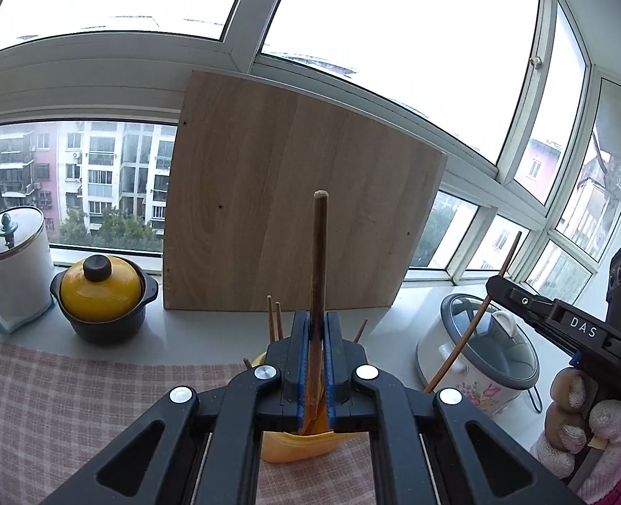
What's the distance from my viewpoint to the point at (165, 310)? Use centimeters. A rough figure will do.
roughly 45 centimeters
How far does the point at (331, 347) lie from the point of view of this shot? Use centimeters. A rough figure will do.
roughly 9 centimeters
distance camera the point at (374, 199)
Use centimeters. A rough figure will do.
roughly 52 centimeters
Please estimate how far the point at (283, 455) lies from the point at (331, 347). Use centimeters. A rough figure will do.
roughly 27 centimeters
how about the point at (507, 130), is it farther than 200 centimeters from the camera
no
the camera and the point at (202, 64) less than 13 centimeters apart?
no
